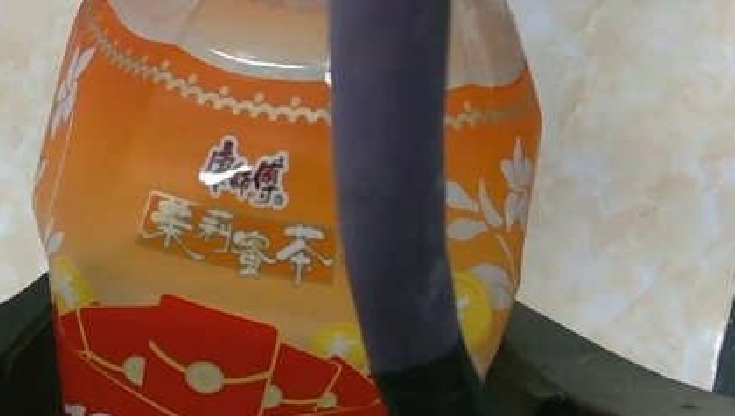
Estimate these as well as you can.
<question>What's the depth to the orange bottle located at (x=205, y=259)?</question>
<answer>83 mm</answer>
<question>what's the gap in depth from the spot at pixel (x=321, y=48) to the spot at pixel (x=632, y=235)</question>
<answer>208 mm</answer>
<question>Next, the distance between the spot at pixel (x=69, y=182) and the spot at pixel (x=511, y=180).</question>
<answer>53 mm</answer>
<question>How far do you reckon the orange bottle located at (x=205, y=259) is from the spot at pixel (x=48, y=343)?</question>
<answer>28 mm</answer>
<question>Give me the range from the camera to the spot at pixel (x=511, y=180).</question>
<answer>93 mm</answer>
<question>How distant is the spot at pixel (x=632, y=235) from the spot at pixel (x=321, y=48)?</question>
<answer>232 mm</answer>
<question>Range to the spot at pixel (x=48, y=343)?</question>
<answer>94 mm</answer>
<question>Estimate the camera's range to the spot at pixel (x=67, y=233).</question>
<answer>86 mm</answer>
